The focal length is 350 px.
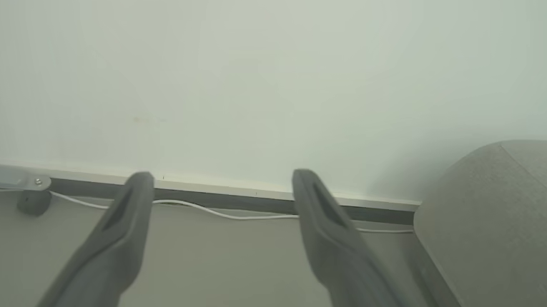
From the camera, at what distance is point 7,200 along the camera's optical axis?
684 millimetres

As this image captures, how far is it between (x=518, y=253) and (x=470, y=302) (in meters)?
0.119

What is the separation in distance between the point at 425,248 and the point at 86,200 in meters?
0.718

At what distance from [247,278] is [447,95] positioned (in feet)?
1.778

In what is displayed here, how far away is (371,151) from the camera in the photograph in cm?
80.3

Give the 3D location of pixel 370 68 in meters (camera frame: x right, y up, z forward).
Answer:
(0.181, 0.159, 0.676)

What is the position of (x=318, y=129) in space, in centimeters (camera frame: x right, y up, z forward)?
(9.4, 5.1, 74.6)

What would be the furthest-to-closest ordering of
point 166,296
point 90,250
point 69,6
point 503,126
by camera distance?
point 503,126 → point 166,296 → point 69,6 → point 90,250

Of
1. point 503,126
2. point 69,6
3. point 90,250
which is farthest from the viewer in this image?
point 503,126

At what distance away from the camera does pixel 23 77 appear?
58.2 centimetres

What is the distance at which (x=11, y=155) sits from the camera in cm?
67.4

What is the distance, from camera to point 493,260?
56.4cm

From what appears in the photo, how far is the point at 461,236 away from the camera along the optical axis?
0.630m

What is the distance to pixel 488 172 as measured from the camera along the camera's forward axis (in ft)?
2.026

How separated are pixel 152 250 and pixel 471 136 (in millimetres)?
726

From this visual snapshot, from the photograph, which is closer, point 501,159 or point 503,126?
point 501,159

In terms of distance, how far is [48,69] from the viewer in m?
0.581

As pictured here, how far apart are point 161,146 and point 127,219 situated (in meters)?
0.664

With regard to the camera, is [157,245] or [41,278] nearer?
[41,278]

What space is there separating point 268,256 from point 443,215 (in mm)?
347

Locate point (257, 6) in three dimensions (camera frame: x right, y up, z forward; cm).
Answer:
(-2.7, 24.4, 57.7)

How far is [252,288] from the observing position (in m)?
0.671
